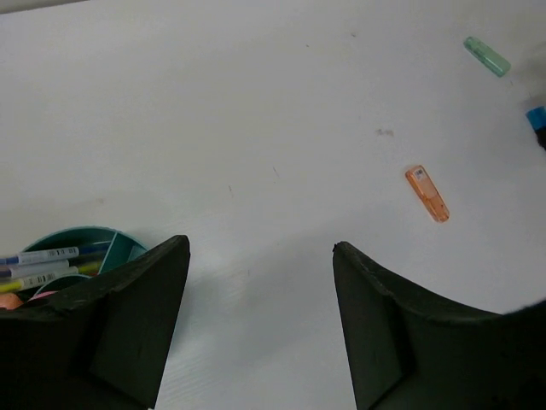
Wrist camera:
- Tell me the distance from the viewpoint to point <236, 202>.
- Somewhere near 42.0 cm.
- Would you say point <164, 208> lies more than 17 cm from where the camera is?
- yes
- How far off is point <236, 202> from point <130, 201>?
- That's roughly 12.6 cm.
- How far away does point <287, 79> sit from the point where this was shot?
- 47.6 cm from the camera.
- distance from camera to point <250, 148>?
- Estimated at 44.0 cm.
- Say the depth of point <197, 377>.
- 36.4 cm.
